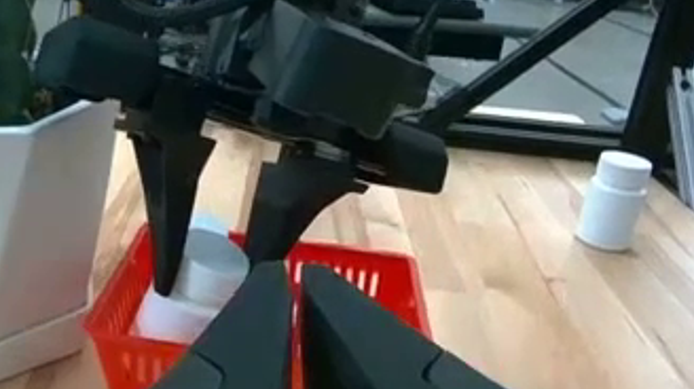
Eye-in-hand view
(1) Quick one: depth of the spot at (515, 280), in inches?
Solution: 21.1 inches.
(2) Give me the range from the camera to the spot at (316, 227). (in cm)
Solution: Roughly 56.3 centimeters from the viewpoint.
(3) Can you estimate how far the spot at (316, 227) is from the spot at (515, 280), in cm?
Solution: Close to 15.5 centimeters.
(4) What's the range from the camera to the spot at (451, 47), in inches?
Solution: 38.2 inches.
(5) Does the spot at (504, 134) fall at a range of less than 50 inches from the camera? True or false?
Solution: true
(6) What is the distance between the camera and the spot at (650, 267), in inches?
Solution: I'd estimate 23.2 inches.
